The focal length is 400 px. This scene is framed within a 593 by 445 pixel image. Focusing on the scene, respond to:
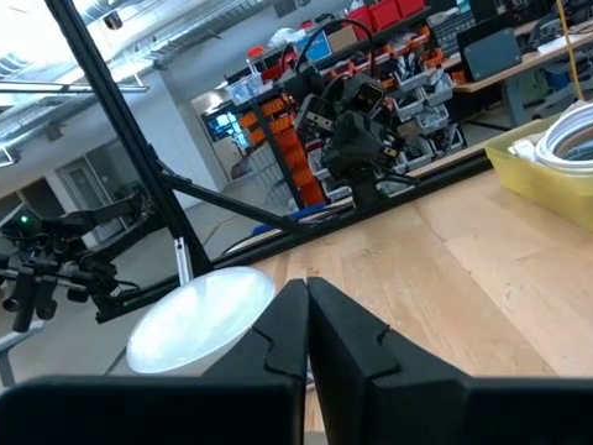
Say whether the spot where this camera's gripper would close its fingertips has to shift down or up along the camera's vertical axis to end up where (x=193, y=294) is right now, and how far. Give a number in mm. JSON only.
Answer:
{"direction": "down", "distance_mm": 27}

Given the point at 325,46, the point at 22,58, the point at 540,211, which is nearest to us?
the point at 540,211

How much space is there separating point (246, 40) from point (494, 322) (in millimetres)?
5573

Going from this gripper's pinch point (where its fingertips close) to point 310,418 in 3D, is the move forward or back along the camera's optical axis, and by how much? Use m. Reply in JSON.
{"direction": "forward", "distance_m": 0.244}

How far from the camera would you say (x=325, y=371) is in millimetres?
83

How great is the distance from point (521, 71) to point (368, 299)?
2104 mm

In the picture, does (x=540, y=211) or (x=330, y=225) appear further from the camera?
(x=330, y=225)

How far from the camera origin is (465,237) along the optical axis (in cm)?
54.0

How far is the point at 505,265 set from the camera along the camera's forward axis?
17.59 inches

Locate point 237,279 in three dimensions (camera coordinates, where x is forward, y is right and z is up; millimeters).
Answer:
(247, -37, -36)

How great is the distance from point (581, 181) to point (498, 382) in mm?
473

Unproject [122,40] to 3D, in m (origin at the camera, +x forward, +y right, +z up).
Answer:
(4.379, -1.969, 2.064)

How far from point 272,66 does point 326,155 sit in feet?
12.236

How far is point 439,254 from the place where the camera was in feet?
1.737

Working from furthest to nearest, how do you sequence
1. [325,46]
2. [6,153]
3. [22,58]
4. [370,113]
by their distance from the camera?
[6,153]
[22,58]
[325,46]
[370,113]

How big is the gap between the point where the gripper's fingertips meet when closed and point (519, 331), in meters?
0.313

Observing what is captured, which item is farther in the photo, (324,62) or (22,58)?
(22,58)

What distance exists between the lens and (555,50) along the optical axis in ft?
6.797

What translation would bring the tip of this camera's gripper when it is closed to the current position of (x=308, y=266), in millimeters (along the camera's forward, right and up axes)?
(559, 16, -54)

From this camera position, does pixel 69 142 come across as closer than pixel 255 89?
No

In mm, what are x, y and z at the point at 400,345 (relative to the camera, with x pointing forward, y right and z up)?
(69, 17, -21)

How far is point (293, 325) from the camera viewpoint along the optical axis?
2.97 inches

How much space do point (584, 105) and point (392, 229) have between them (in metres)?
0.291

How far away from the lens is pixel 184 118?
535.5 cm

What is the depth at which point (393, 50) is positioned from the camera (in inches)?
86.94

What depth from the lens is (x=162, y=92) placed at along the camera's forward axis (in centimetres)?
527.2

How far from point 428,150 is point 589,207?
2.003 m
